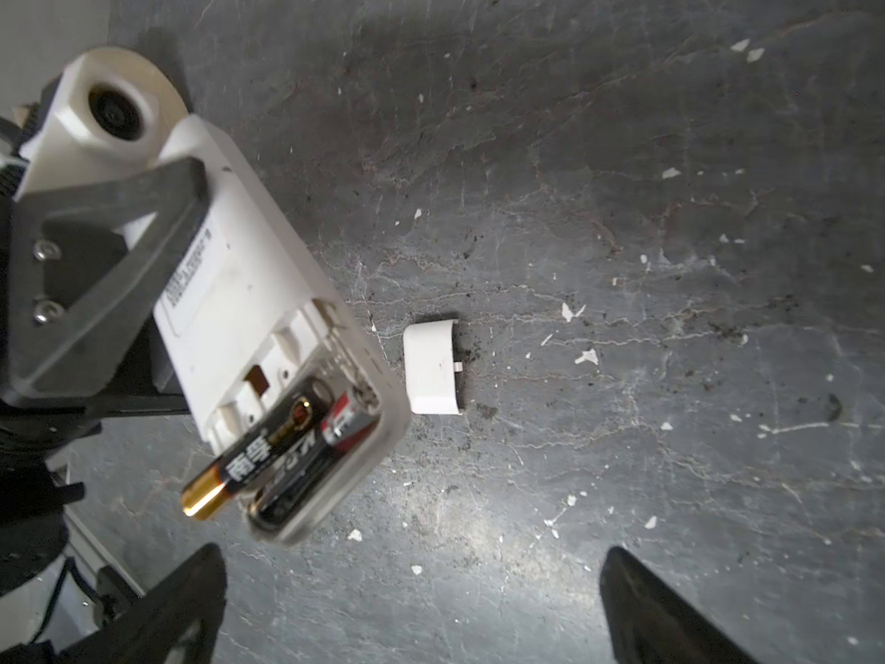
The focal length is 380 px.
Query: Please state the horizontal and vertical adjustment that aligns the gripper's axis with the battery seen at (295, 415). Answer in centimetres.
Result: left by 2.7 centimetres, then up by 3.3 centimetres
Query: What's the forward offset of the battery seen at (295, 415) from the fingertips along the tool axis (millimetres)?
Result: 12 millimetres
